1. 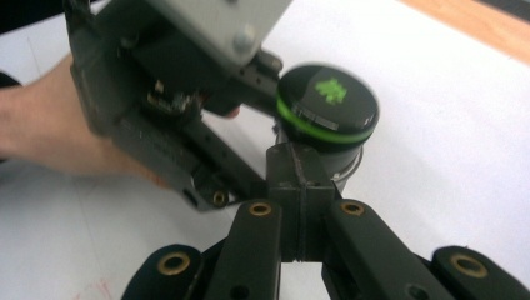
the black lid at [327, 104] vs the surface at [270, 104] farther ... The surface at [270, 104].
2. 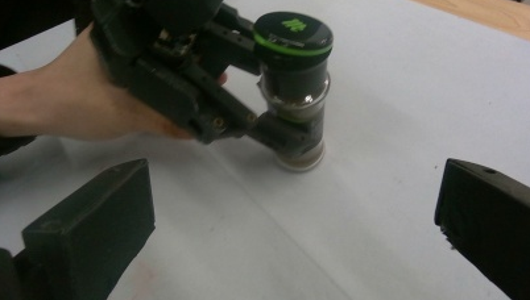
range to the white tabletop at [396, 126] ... 238 mm.
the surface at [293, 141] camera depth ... 176 mm.
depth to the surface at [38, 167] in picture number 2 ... 258 mm.
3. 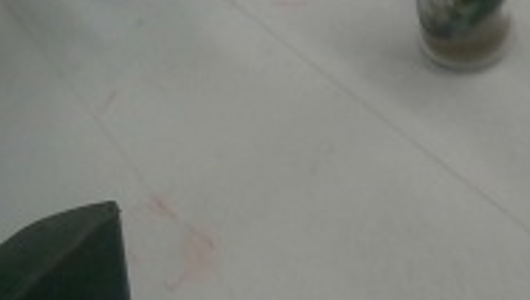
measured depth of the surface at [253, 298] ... 225 mm.
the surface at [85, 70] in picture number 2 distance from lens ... 171 mm.
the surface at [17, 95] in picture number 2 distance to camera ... 177 mm.
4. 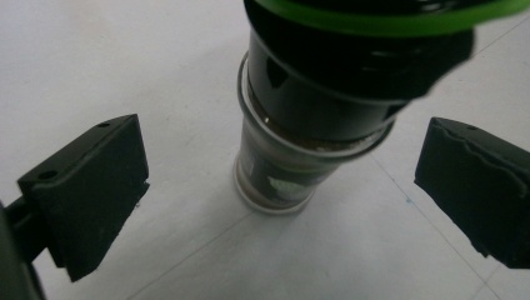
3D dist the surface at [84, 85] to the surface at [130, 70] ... 26 mm.
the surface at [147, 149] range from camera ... 140 mm.
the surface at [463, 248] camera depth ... 137 mm.
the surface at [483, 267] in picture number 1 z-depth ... 65 mm.
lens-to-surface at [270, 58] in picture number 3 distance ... 303 mm.
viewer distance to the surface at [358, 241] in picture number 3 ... 225 mm.
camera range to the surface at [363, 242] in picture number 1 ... 70 mm.
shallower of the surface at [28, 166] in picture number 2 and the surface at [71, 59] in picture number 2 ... The surface at [71, 59] in picture number 2.
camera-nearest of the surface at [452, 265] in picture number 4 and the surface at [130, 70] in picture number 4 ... The surface at [452, 265] in picture number 4.
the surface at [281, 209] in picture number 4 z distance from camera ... 127 mm.
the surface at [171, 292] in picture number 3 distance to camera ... 239 mm.
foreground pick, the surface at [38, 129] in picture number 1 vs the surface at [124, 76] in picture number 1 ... The surface at [124, 76] in picture number 1.
